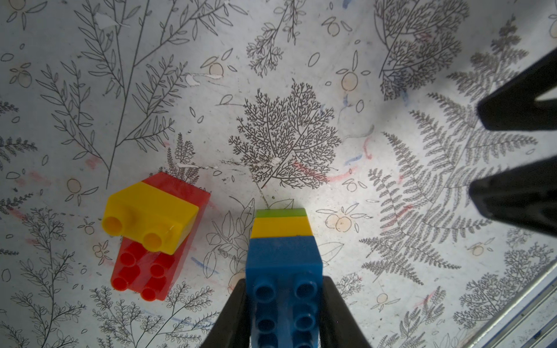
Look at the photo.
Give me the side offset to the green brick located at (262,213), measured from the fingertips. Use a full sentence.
The TCP must translate sideways to align with the green brick located at (262,213), by 1.2 cm left.
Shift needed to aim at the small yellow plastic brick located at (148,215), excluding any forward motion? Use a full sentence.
Before approaching the small yellow plastic brick located at (148,215), the arm must first move 5.6 cm left and 3.7 cm up.
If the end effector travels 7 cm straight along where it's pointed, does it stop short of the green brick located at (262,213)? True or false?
False
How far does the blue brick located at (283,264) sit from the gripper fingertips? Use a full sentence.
The distance separating the blue brick located at (283,264) from the fingertips is 2.3 cm.
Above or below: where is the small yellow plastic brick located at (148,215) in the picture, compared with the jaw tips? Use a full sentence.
In the picture, the small yellow plastic brick located at (148,215) is above the jaw tips.
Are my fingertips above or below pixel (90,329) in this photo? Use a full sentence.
In the photo, the fingertips are above pixel (90,329).
